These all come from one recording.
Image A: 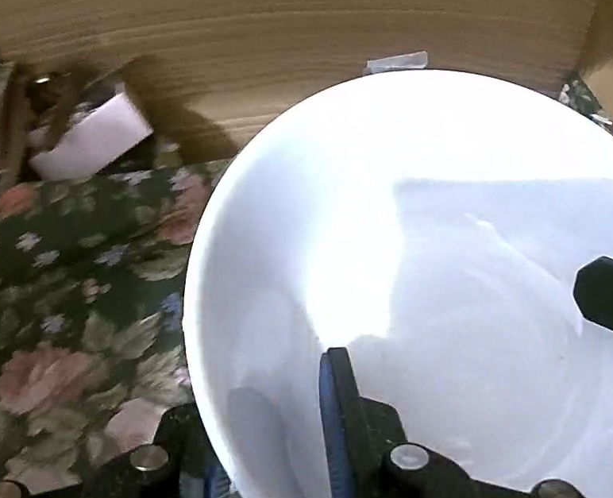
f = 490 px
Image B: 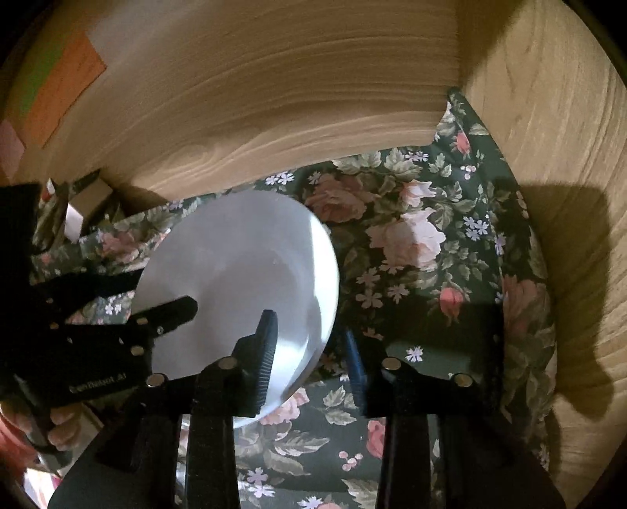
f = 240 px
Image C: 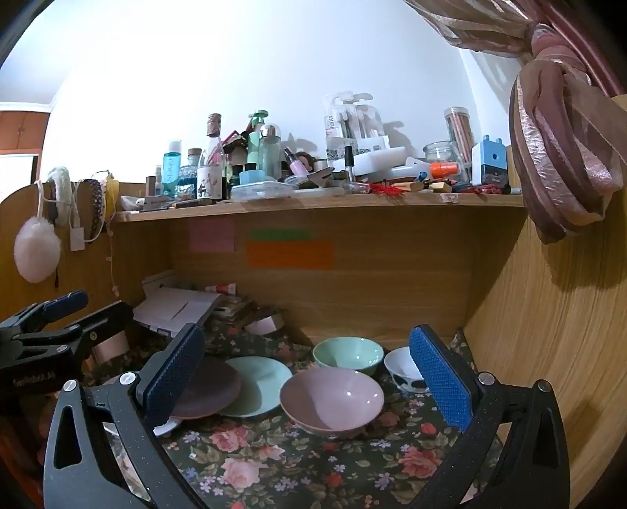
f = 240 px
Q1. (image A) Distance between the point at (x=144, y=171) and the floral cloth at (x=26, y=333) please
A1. about 13.0cm

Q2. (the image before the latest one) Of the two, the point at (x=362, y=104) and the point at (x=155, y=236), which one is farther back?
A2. the point at (x=155, y=236)

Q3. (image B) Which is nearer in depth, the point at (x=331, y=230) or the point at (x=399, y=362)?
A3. the point at (x=399, y=362)

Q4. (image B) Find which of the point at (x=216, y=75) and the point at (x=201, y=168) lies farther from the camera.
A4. the point at (x=201, y=168)

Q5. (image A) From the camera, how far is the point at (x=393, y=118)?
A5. about 13.9cm

